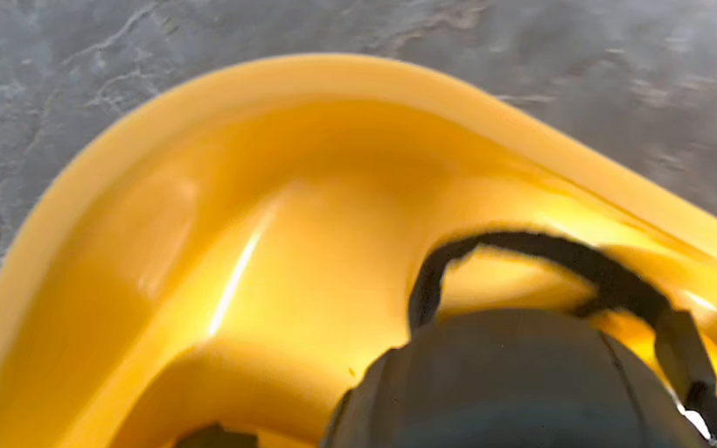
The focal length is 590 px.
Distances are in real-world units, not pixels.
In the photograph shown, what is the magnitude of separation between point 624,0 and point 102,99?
13.0 centimetres

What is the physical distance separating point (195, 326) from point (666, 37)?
0.14 meters

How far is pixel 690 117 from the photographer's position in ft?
0.47

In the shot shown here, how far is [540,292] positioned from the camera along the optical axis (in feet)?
0.49

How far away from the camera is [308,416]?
165 millimetres

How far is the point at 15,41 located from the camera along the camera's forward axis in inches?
6.25

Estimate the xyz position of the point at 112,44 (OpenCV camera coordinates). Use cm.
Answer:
(-5.5, -4.0, 15.6)

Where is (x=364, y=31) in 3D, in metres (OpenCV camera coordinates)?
(0.003, -0.045, 0.148)

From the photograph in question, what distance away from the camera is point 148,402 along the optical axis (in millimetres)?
162

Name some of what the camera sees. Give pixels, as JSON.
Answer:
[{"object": "black tape measure", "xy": [494, 399]}]

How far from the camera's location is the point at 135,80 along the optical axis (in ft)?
0.52

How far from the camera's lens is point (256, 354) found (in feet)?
0.54

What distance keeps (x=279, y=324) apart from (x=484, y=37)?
0.09 meters

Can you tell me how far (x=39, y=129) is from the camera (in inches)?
6.38
